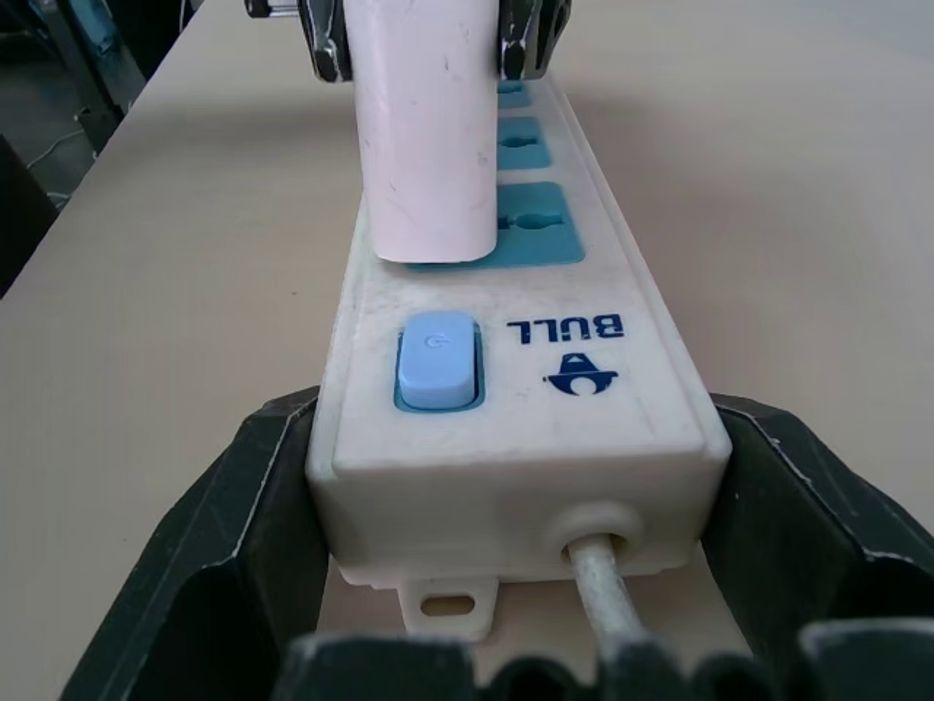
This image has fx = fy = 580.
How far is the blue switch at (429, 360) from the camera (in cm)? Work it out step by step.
Actual size ~ 1.0 cm
Endpoints: (399, 360), (475, 360)
Size in pixels = 475 - 399 = 76 px
Distance = focal length * actual size / size in pixels = 580 * 1.0 / 76 = 7.6 cm
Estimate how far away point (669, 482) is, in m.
0.073
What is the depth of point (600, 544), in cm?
7.8
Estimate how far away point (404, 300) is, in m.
0.093
